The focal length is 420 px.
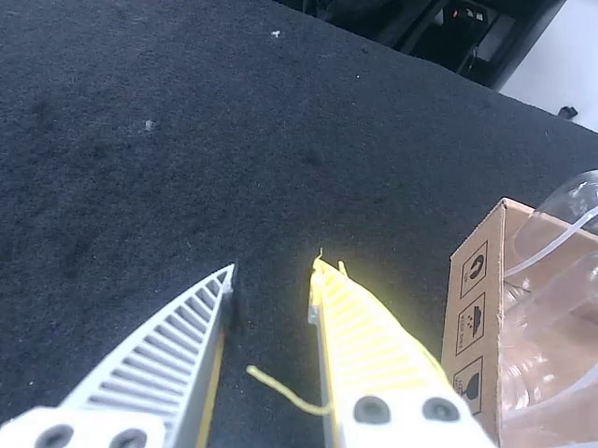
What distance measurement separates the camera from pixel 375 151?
29.6 cm

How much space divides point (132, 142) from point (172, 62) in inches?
3.53

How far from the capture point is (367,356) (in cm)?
9.1

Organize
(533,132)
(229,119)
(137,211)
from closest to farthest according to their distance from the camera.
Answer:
(137,211) → (229,119) → (533,132)

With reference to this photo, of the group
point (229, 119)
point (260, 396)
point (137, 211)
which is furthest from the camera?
point (229, 119)

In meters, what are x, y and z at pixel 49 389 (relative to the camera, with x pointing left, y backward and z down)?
(0.090, -0.162, 0.065)

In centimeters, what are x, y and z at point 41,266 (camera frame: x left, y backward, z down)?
(11.0, -19.1, 2.2)

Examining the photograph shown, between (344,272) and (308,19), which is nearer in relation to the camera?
(344,272)

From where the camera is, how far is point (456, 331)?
20.4 centimetres

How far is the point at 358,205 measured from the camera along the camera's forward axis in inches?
10.22

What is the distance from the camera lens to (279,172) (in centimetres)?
26.3

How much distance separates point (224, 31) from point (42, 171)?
196 mm

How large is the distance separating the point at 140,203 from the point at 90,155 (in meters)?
0.04

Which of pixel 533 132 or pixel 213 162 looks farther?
pixel 533 132

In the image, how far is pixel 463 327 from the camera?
199 mm

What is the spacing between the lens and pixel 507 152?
33.0 centimetres

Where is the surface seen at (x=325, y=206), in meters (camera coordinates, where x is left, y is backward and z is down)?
(-0.022, -0.253, -0.007)

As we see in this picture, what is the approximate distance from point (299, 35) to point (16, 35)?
0.707ft

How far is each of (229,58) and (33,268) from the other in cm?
21.2

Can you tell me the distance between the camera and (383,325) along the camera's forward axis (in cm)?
9.9

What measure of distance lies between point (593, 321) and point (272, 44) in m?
0.29

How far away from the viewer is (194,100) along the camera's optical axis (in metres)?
0.29

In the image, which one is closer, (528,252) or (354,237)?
(528,252)
